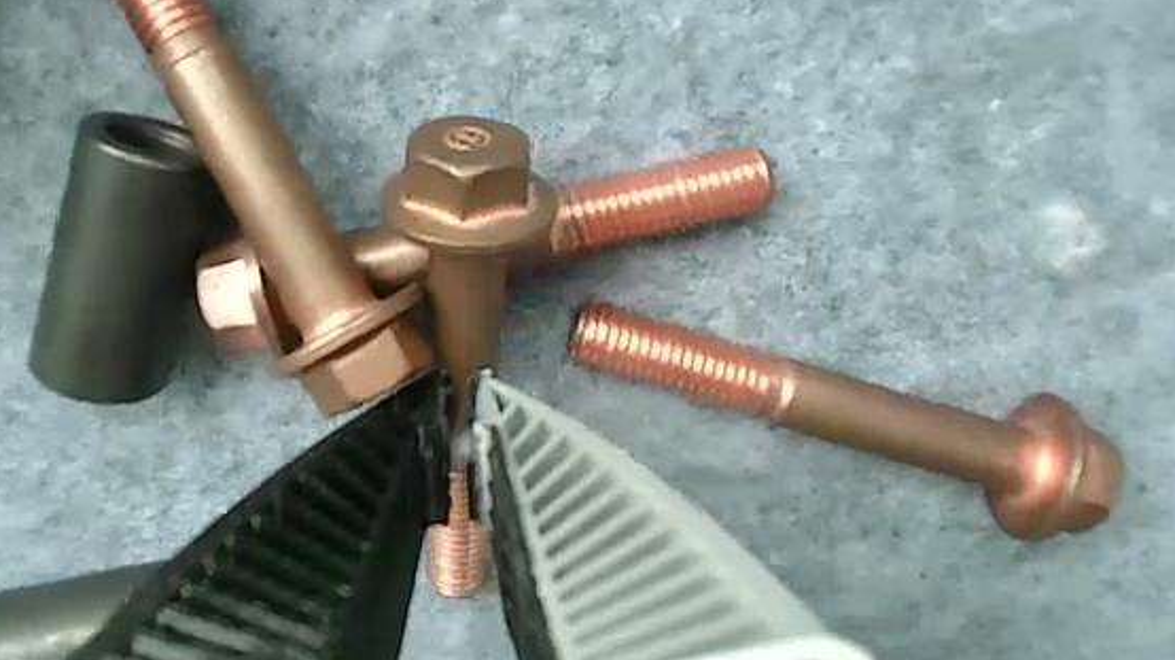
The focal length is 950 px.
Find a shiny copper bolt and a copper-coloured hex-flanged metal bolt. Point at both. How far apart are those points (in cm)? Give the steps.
Shiny copper bolt: at (1053, 476), depth ≈ 12.8 cm
Copper-coloured hex-flanged metal bolt: at (355, 353), depth ≈ 11.3 cm
Gap in the image plane ≈ 9.3 cm
Depth gap = 12.8 - 11.3 = 1.5 cm
Total distance = √(gap in the image plane² + depth gap²) = √(9.3² + 1.5²) = 9.4 cm
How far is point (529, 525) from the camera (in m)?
0.101
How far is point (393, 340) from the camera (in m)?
0.114
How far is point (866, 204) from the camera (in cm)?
13.0
